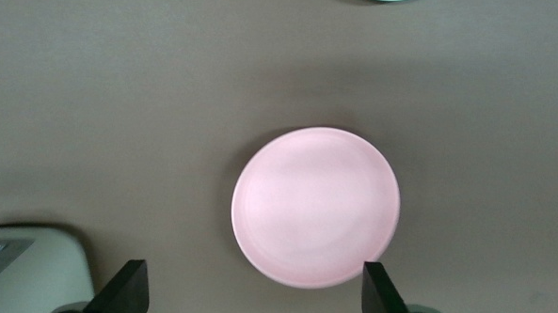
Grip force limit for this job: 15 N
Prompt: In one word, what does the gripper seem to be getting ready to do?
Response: Grasping

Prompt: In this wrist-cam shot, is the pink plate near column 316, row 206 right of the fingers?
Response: yep

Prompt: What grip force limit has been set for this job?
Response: 15 N

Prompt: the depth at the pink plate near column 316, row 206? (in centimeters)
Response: The depth is 44.9cm.

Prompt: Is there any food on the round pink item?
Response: No, it's empty.

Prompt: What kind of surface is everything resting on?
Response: Things are resting on a plain, smooth grey-brown surface.

